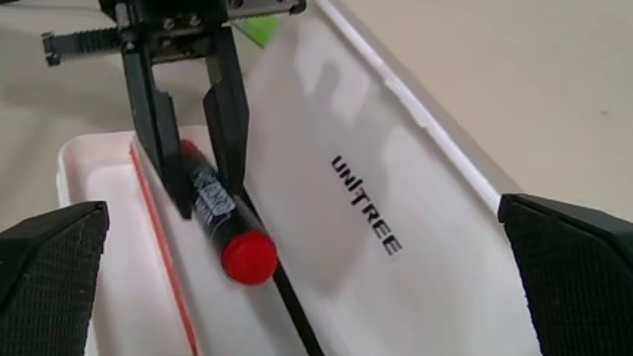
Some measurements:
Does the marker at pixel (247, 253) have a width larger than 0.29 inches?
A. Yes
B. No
A.
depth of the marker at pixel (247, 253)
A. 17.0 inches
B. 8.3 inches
B.
